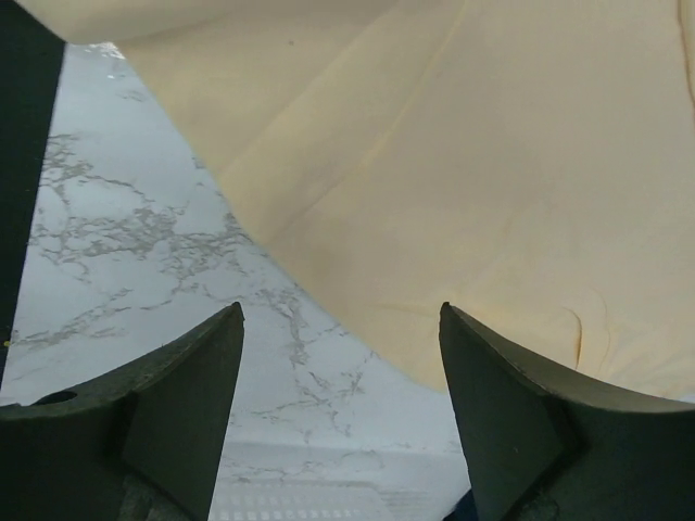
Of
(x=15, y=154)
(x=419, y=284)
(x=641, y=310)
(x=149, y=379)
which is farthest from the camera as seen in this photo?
(x=641, y=310)

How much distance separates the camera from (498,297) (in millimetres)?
308

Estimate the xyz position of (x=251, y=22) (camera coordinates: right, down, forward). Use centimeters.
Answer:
(-3.9, -9.9, 17.5)

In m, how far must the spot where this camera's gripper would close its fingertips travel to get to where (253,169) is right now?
0.10

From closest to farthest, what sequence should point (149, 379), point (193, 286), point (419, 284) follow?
1. point (149, 379)
2. point (193, 286)
3. point (419, 284)

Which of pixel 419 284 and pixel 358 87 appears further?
pixel 419 284

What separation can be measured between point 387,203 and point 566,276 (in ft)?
0.55

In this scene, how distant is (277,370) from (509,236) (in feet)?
0.59

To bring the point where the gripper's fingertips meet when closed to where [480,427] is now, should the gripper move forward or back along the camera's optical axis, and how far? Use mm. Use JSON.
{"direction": "back", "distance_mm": 40}

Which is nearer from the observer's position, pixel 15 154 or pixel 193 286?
pixel 15 154

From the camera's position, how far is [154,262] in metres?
0.22

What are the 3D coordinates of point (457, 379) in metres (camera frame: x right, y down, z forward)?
(0.034, 0.036, 0.130)

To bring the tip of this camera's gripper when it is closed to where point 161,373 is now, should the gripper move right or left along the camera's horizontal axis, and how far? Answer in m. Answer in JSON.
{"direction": "left", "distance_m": 0.037}

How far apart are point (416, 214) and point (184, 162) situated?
0.13 meters

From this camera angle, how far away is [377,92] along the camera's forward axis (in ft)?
0.67

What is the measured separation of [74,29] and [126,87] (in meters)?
0.03

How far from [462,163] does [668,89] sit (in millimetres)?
136

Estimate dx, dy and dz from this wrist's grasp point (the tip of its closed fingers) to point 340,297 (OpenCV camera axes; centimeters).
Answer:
(-0.1, 0.2, 11.9)

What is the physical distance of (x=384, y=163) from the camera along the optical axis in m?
0.23

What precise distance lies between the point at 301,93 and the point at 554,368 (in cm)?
15.9

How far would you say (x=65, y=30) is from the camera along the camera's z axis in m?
0.15

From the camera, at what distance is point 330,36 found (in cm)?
18.5

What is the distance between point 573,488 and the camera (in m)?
0.07

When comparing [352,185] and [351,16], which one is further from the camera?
[352,185]

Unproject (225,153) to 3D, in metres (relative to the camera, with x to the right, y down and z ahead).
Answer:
(-0.057, -0.051, 0.201)

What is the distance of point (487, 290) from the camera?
0.985ft

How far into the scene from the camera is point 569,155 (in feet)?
0.84
